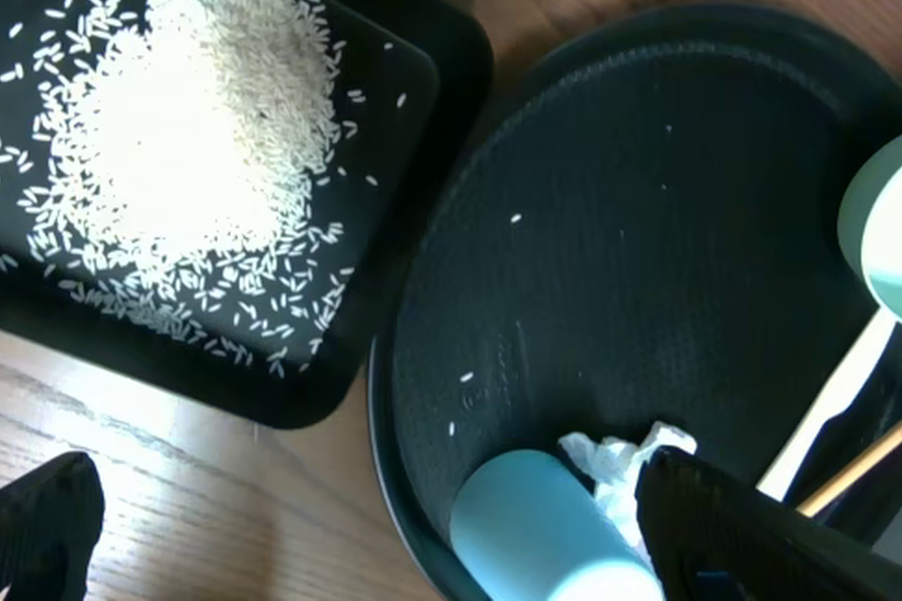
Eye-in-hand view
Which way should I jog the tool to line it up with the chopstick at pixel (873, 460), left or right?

right

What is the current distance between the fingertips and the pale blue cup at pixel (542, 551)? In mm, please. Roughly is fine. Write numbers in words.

one hundred seventy-nine millimetres

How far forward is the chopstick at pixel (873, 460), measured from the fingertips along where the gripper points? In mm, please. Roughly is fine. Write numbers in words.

one hundred ninety-eight millimetres

